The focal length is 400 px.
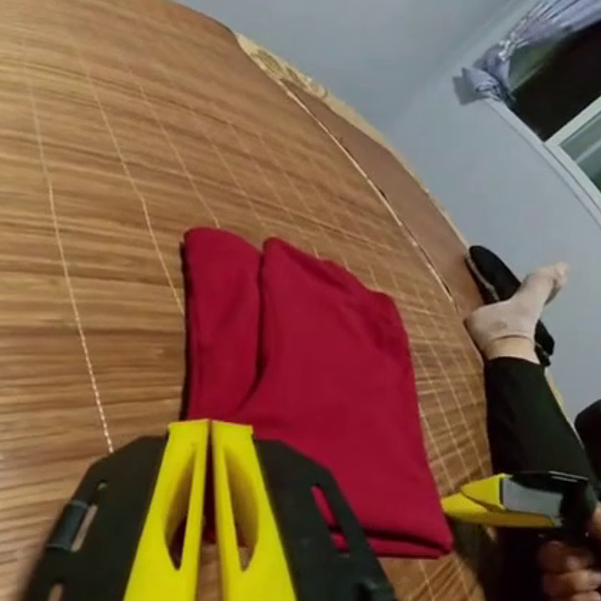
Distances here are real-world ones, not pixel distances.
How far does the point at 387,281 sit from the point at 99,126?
0.560 m

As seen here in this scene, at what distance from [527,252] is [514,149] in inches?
35.03

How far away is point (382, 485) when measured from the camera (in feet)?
1.232

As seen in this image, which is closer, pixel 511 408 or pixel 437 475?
pixel 437 475

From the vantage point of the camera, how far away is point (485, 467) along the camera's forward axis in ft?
2.231

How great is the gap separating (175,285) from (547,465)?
27.26 inches

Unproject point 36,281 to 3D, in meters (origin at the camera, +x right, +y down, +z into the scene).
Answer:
(-0.190, -0.026, 0.263)

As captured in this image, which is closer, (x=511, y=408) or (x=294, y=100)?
(x=511, y=408)

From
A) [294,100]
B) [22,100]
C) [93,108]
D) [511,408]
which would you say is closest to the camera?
[22,100]

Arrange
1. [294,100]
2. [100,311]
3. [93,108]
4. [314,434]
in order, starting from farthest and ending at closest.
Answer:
[294,100]
[93,108]
[314,434]
[100,311]

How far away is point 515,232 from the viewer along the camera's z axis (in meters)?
2.973

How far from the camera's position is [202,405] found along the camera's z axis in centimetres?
28.8

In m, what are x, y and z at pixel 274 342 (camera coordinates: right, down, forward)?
(-0.025, 0.039, 0.386)

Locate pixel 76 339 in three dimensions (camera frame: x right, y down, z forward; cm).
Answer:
(-15.4, 2.0, 25.5)

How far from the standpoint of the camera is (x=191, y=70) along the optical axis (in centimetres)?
92.8

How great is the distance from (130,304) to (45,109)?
0.324 metres

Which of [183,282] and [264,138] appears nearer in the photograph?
[183,282]

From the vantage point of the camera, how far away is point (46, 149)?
0.375 metres

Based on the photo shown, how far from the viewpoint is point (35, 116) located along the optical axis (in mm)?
406

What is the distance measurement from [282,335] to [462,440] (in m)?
0.432

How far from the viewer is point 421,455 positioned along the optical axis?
477 millimetres

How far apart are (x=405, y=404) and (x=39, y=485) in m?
0.438

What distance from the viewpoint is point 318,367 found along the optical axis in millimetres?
411
